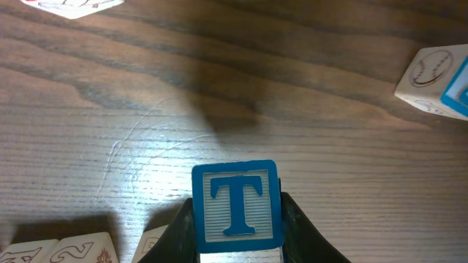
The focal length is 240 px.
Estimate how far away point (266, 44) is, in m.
0.13
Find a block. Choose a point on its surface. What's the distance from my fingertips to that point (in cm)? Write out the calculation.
Where the fingertips would meet: at (231, 217), depth ≈ 9.5 cm
Block: at (235, 186), depth ≈ 8.4 cm
Ahead = object depth − fingertip depth = 8.4 − 9.5 = -1.1 cm
Right of the fingertips ≈ 0.1 cm
Down from the fingertips ≈ -1.5 cm
Distance = √(ahead² + right² + down²) = √((-1.1)² + 0.1² + (-1.5)²) = 1.9 cm
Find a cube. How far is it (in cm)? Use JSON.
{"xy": [431, 88], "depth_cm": 11.8}
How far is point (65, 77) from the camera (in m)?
0.12
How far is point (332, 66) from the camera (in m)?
0.13
